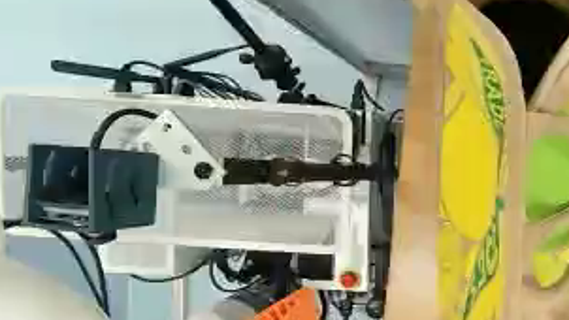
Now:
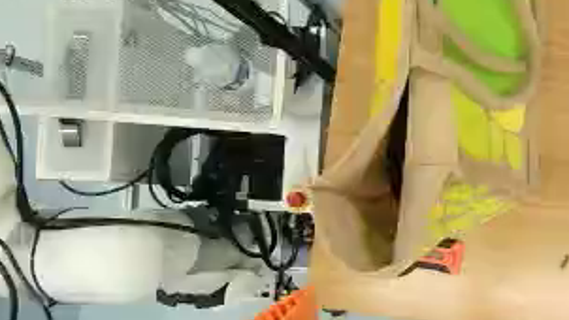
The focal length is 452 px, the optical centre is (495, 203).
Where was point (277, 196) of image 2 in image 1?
[330, 277]
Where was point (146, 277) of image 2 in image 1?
out of view
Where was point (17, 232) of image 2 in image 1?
out of view
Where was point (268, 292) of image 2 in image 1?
out of view
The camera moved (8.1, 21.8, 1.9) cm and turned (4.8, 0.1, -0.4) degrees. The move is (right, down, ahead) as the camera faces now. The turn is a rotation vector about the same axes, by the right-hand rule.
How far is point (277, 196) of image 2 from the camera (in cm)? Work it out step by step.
Same point in image 1: (330, 277)
Lens distortion: small
With the camera's turn undone = (330, 277) rotated by (-4.8, -0.1, 0.4) degrees = (326, 315)
Disparity in y = 315 − 196 = 119 px
Pixels from centre = 315 − 203 = 112 px
Depth = (focal length × move down − pixels from centre × move ahead) ÷ disparity = (452 × 21.8 − 112 × 1.9) ÷ 119 = (9853.6 − 212.8) ÷ 119 = 9640.8 ÷ 119 = 81.0 cm
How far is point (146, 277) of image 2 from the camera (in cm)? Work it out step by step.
Same point in image 1: out of view, so can't triangulate
Estimated depth ≈ 55.5 cm
